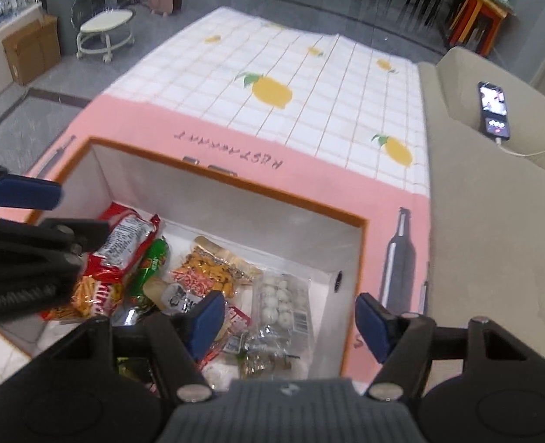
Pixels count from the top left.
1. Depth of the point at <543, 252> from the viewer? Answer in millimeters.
441 mm
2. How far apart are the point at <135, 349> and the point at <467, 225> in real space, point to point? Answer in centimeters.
51 cm
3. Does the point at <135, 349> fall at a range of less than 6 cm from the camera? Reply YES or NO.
NO
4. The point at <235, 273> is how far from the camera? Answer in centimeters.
34 cm
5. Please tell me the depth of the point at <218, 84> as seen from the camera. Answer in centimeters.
56 cm
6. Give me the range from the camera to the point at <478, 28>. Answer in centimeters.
178 cm
